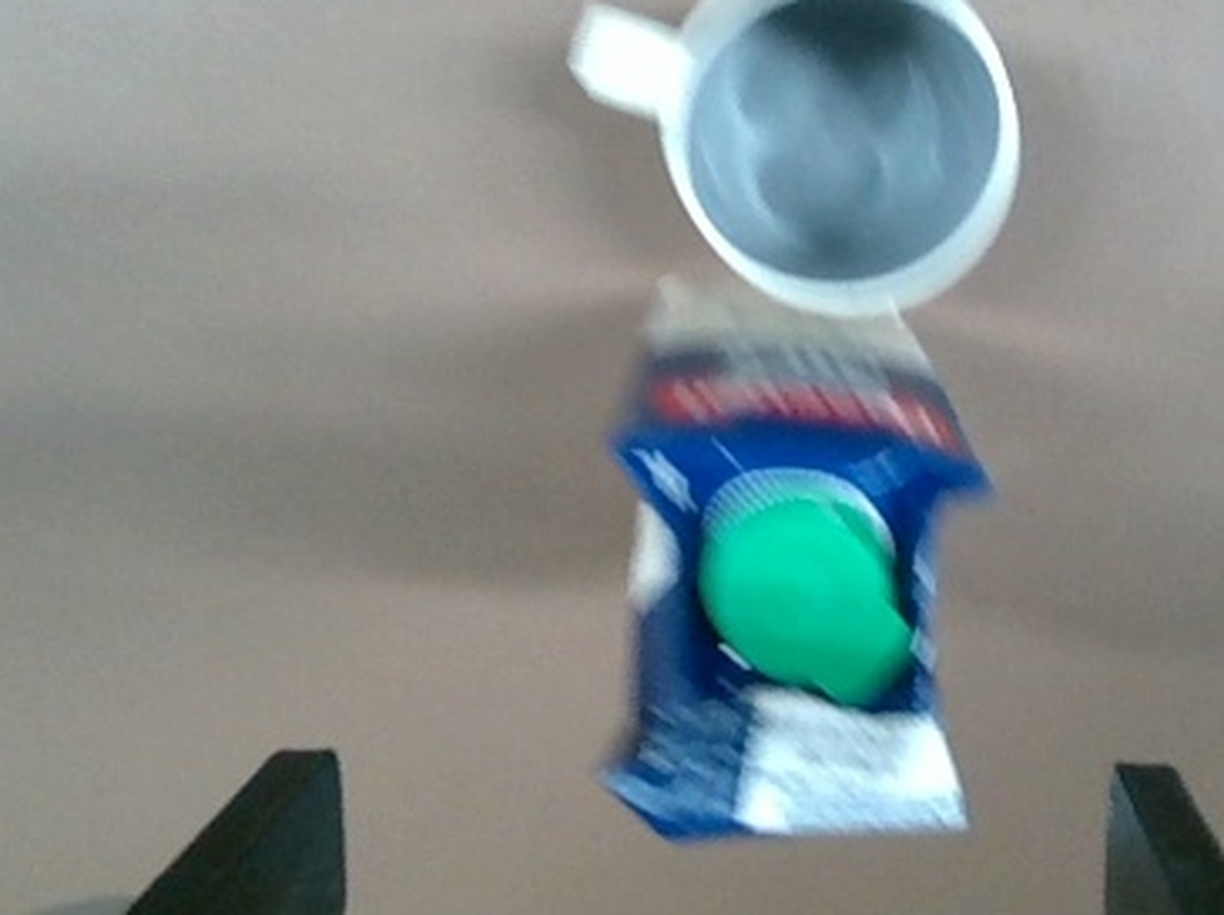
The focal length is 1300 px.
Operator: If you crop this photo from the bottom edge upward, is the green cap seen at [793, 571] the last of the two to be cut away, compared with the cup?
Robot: No.
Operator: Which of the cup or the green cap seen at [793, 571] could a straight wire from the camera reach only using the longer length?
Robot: The cup.
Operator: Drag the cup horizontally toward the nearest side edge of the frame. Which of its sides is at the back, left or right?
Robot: Left.
